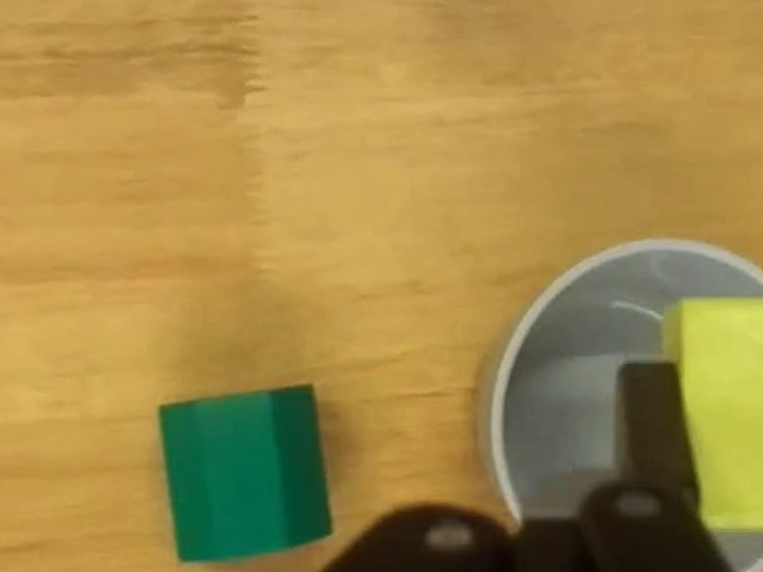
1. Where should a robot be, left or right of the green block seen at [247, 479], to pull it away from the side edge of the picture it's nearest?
right
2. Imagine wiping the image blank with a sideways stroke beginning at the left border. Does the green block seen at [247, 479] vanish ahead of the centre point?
yes
